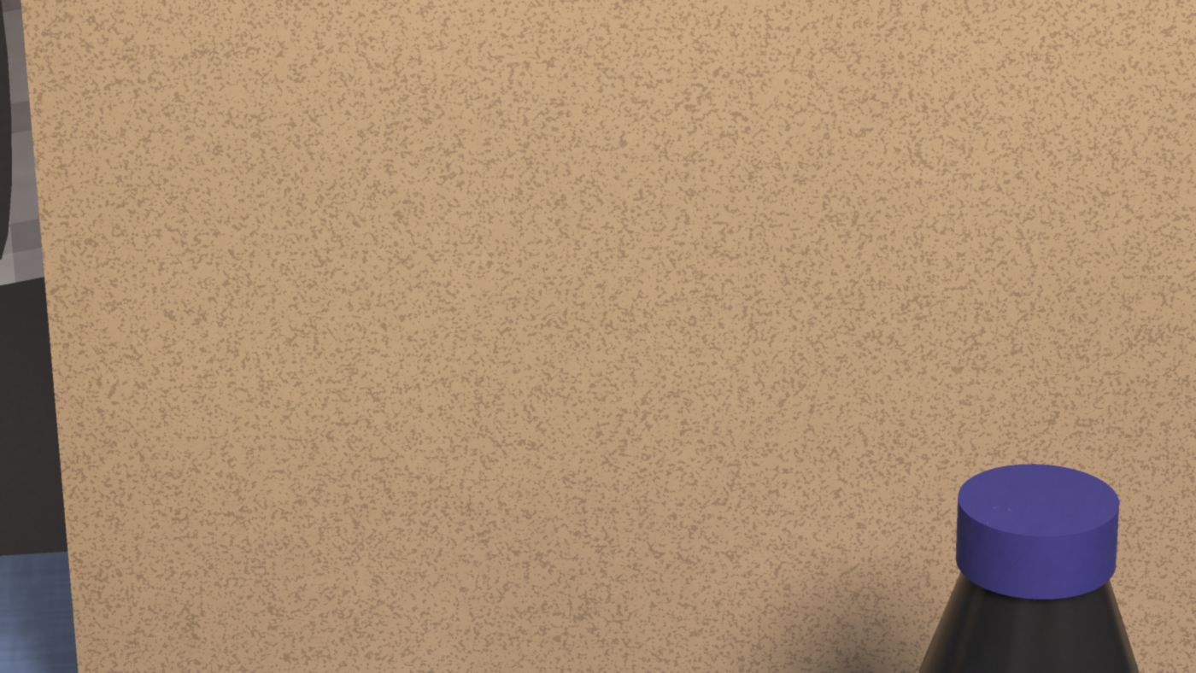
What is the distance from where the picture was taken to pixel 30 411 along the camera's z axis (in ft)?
3.203

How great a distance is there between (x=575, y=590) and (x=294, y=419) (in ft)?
0.252

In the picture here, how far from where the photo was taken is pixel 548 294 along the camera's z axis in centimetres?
75.7

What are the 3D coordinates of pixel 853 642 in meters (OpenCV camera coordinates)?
(0.059, 0.071, 0.793)

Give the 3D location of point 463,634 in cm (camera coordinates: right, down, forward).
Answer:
(-3.1, 6.9, 79.2)

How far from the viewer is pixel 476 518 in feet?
2.557

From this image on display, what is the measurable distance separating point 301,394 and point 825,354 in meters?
0.118

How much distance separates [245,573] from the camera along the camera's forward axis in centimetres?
78.5

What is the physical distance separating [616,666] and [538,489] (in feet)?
0.162

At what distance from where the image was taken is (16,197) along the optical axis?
3.891 feet

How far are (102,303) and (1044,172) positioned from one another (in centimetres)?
20.9

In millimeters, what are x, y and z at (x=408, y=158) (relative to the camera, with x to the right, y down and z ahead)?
(-41, -39, 743)

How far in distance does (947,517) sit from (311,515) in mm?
145

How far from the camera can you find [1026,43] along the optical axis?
2.407ft

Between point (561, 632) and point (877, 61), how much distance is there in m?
0.156

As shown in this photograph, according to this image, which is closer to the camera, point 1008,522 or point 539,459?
point 1008,522

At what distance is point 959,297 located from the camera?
0.758 m

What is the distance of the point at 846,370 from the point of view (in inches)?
30.11

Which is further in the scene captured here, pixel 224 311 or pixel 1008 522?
pixel 224 311

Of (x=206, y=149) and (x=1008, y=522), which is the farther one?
(x=206, y=149)

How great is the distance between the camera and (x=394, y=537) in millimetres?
781
